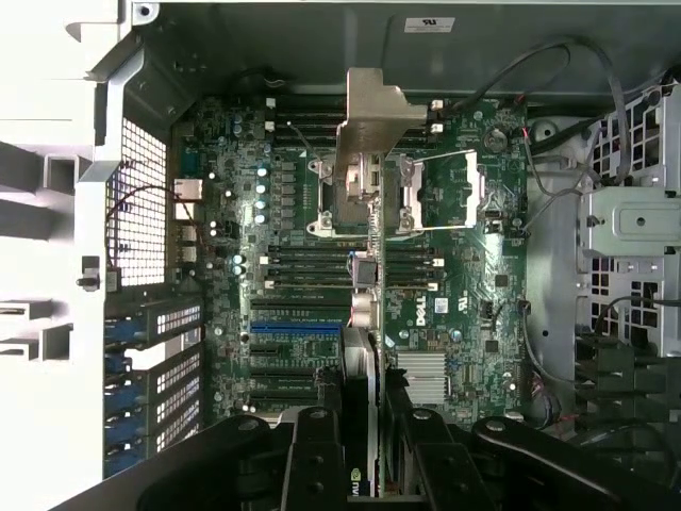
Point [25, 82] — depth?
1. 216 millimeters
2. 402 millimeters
2.
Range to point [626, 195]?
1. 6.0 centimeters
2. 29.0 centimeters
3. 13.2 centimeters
2.
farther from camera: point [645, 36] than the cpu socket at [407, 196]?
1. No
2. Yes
1.
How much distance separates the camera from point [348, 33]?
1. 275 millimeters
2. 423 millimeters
1.
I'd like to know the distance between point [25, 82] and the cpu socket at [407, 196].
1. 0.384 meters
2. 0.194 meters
1.
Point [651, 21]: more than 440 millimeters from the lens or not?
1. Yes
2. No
2.
